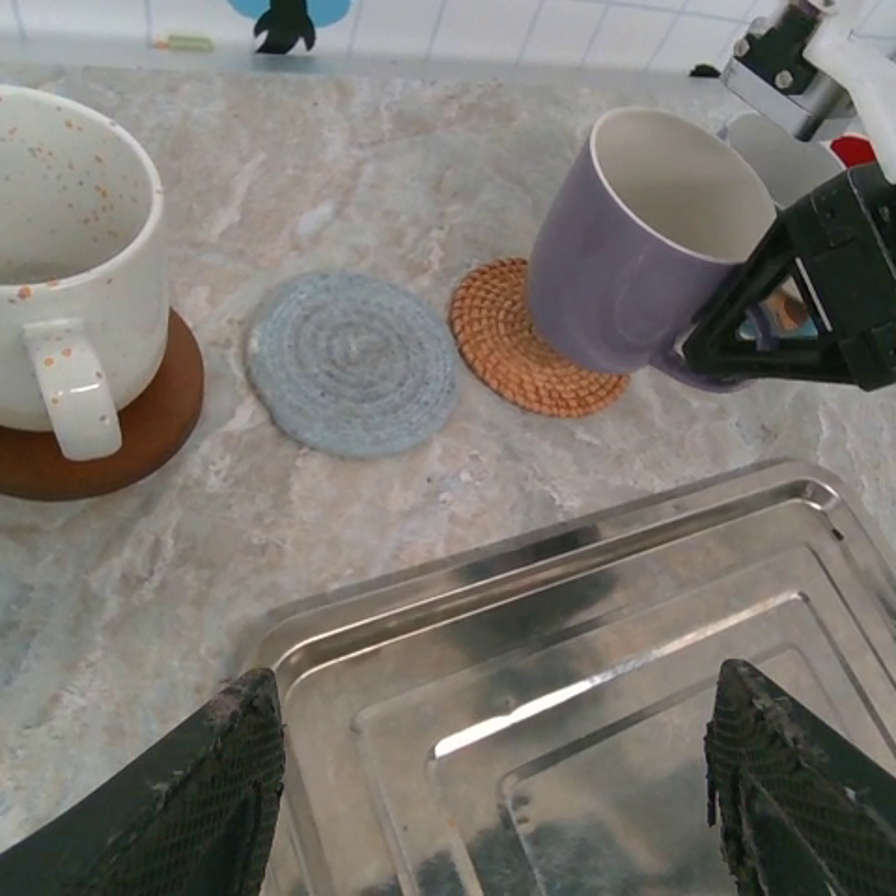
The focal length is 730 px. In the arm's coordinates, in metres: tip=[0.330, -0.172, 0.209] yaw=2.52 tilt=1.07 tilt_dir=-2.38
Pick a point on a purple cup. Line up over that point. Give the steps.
Purple cup: at (661, 210)
Going straight down, the gripper lands at: (306, 830)
Error right in the image ~ 0.122 m
Error up in the image ~ 0.262 m
Image right, in the arm's axes = (cos(yaw), sin(yaw)) = (cos(2.52), sin(2.52)) = (-0.813, 0.582)
Image up, in the arm's axes = (-sin(yaw), cos(yaw)) = (-0.582, -0.813)
Move = error right * image right + error up * image up = 0.122 * (-0.813, 0.582) + 0.262 * (-0.582, -0.813) = (-0.252, -0.142) m
New position = tip + move = (0.330, -0.172) + (-0.252, -0.142) = (0.078, -0.314) m
Length of the move = sqrt((-0.252)**2 + (-0.142)**2) = 0.289 m
Lined up to begin with (within 0.02 m)? 0.289 >= 0.02, so no
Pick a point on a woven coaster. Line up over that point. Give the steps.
Woven coaster: at (499, 344)
Going straight down, the gripper lands at: (306, 830)
Error right in the image ~ 0.071 m
Error up in the image ~ 0.235 m
Image right, in the arm's axes = (cos(yaw), sin(yaw)) = (cos(2.52), sin(2.52)) = (-0.813, 0.582)
Image up, in the arm's axes = (-sin(yaw), cos(yaw)) = (-0.582, -0.813)
Move = error right * image right + error up * image up = 0.071 * (-0.813, 0.582) + 0.235 * (-0.582, -0.813) = (-0.194, -0.150) m
New position = tip + move = (0.330, -0.172) + (-0.194, -0.150) = (0.136, -0.322) m
Length of the move = sqrt((-0.194)**2 + (-0.150)**2) = 0.245 m
Lined up to begin with (within 0.02 m)? 0.245 >= 0.02, so no
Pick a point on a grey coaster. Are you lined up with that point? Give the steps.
Grey coaster: at (350, 355)
Going straight down, the gripper lands at: (306, 830)
Error right in the image ~ -0.007 m (measured in the arm's xy plane; from this camera angle, the point appears right of the landing spot)
Error up in the image ~ 0.207 m
Image right, in the arm's axes = (cos(yaw), sin(yaw)) = (cos(2.52), sin(2.52)) = (-0.813, 0.582)
Image up, in the arm's axes = (-sin(yaw), cos(yaw)) = (-0.582, -0.813)
Move = error right * image right + error up * image up = -0.007 * (-0.813, 0.582) + 0.207 * (-0.582, -0.813) = (-0.115, -0.172) m
New position = tip + move = (0.330, -0.172) + (-0.115, -0.172) = (0.215, -0.344) m
Length of the move = sqrt((-0.115)**2 + (-0.172)**2) = 0.207 m
Lined up (within 0.02 m)? 0.207 >= 0.02, so no
